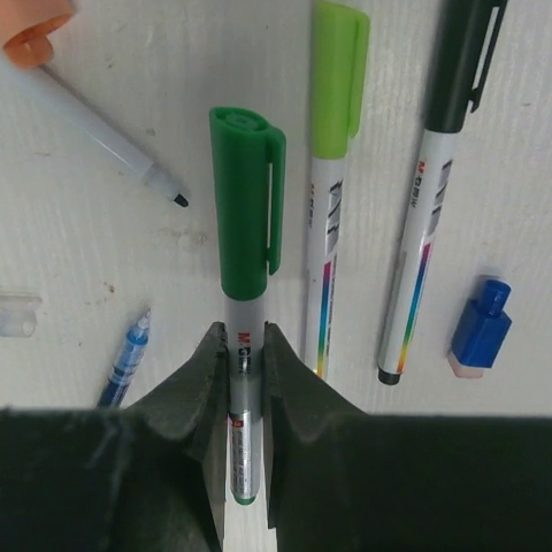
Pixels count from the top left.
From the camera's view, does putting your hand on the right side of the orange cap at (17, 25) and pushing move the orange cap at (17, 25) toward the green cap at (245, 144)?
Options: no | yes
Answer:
no
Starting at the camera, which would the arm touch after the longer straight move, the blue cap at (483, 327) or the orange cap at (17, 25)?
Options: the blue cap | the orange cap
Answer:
the blue cap
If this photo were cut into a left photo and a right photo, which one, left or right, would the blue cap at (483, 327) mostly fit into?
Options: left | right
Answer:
right
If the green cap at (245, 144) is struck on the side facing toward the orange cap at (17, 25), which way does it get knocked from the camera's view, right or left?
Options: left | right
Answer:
right
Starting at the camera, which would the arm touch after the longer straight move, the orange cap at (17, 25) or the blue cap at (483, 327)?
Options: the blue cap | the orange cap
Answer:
the blue cap
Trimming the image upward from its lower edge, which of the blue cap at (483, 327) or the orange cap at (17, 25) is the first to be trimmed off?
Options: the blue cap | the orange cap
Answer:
the blue cap
